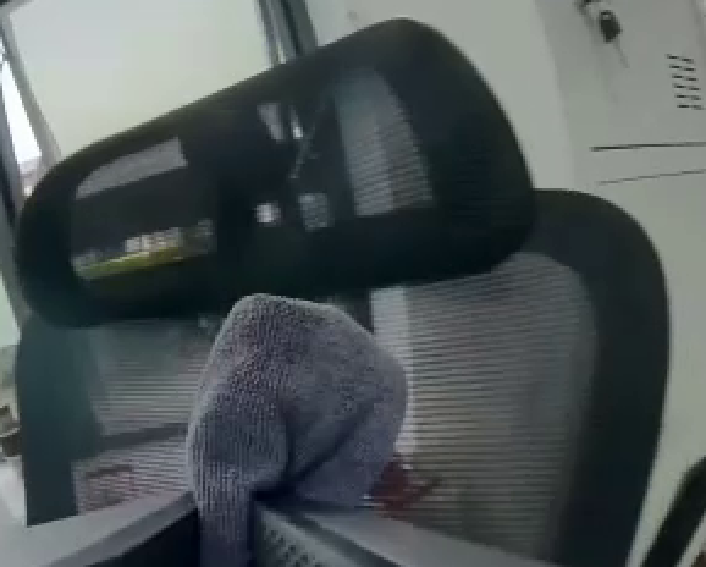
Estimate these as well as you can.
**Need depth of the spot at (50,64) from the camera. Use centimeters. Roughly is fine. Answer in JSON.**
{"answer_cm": 83}

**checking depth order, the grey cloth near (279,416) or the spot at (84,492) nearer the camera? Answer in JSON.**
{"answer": "grey cloth near (279,416)"}

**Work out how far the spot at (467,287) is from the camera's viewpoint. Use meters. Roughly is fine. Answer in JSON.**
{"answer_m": 0.24}

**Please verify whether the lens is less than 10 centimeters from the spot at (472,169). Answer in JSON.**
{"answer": false}

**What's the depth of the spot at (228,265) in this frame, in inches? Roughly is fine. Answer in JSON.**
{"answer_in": 10}

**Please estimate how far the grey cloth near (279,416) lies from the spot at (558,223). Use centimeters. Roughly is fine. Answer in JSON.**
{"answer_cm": 22}

